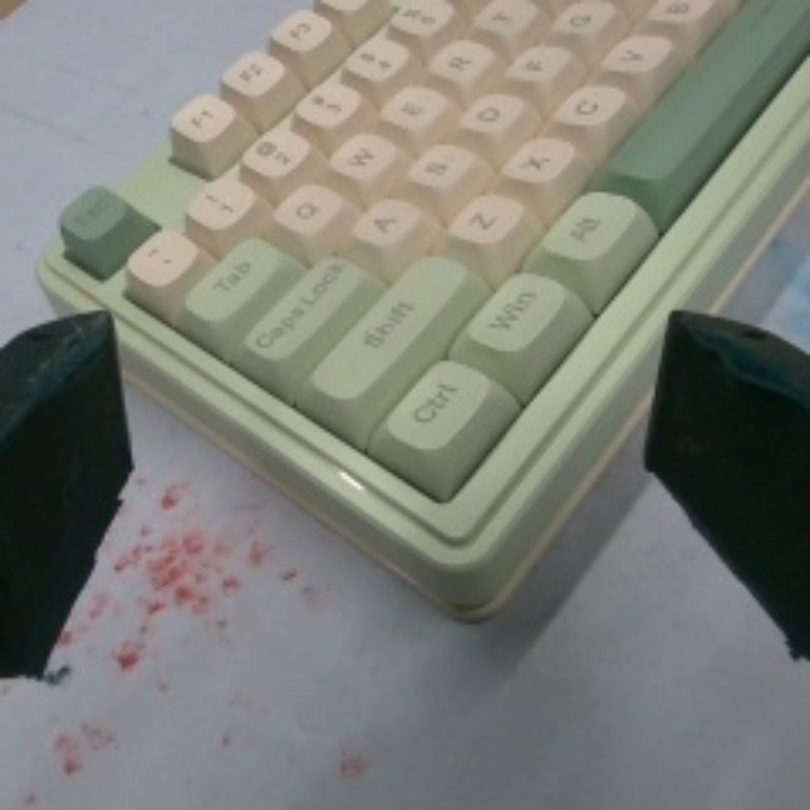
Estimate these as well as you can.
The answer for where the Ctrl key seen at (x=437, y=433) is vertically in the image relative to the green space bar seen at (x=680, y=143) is down.
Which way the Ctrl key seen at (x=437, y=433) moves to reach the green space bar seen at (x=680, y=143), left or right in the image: right.
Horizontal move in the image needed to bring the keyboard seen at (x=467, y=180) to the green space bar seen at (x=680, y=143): right.
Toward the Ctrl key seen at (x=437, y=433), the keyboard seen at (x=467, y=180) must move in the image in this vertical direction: down.
